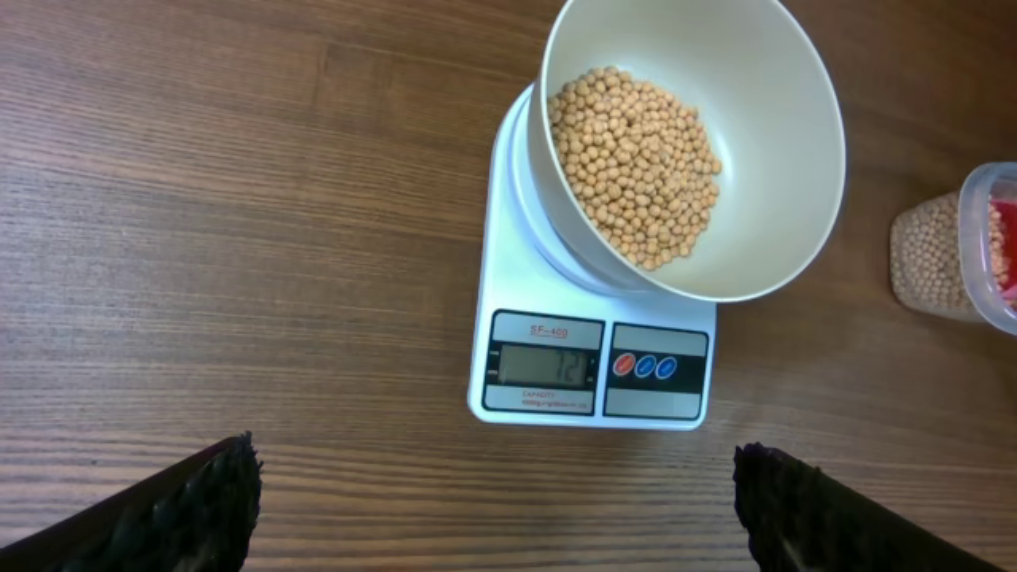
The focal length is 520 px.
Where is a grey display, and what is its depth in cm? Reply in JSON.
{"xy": [545, 366], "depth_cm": 28.9}
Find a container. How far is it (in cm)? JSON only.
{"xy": [955, 232], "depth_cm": 34.4}
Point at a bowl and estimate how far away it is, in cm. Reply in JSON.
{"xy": [725, 50], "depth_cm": 28.5}
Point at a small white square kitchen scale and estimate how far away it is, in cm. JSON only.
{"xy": [591, 347], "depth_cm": 29.6}
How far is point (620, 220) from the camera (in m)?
0.272
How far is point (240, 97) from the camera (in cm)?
27.3
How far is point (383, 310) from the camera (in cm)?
28.3
